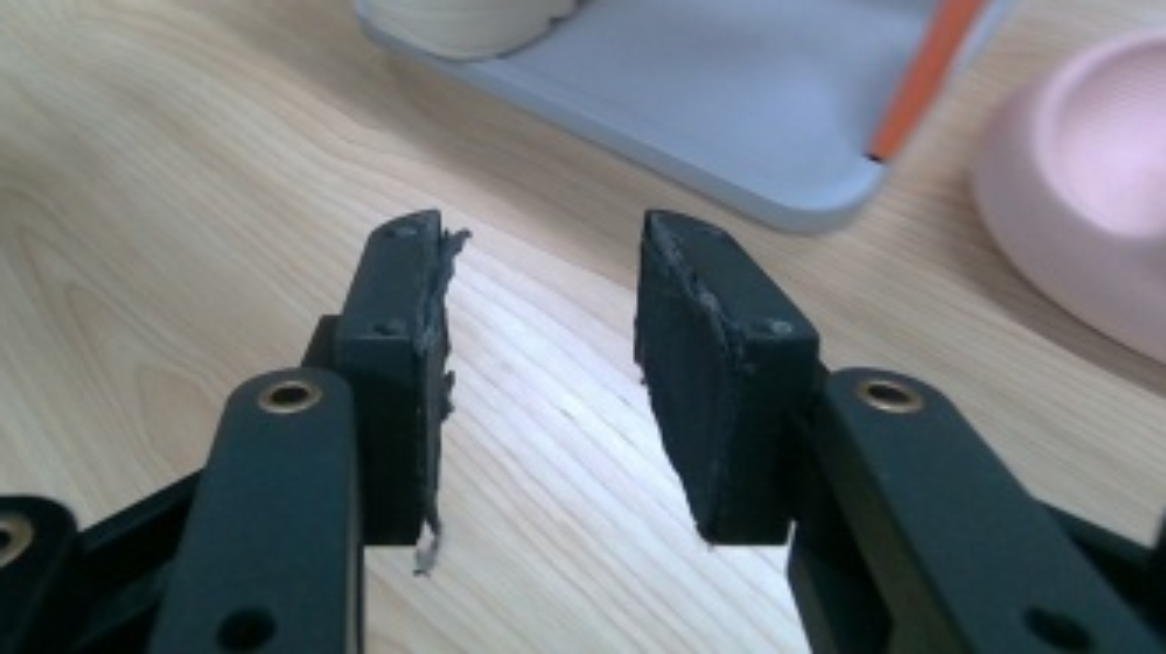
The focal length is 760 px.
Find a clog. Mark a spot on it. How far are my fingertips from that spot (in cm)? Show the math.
Where the fingertips would meet: pixel (541, 291), depth ≈ 11.2 cm
Clog: pixel (1097, 173), depth ≈ 20.0 cm
Forward = object depth − fingertip depth = 20.0 − 11.2 = 8.8 cm
Right of the fingertips ≈ 15.5 cm
Down from the fingertips ≈ -2.5 cm
Straight-line distance = √(forward² + right² + down²) = √(8.8² + 15.5² + (-2.5)²) = 18.0 cm
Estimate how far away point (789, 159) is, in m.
0.25
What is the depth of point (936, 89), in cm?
23.3
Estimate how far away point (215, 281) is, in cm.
28.5
